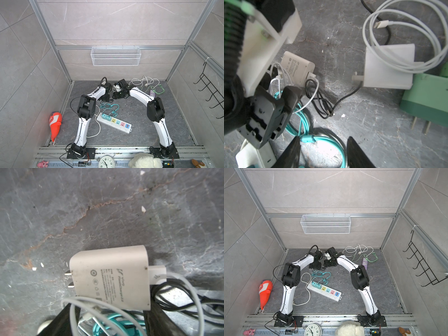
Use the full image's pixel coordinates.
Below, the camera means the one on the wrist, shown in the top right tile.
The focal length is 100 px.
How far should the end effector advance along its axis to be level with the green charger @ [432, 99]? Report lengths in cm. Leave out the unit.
2

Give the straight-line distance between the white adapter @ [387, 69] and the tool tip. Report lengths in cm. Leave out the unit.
10

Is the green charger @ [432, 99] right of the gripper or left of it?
right

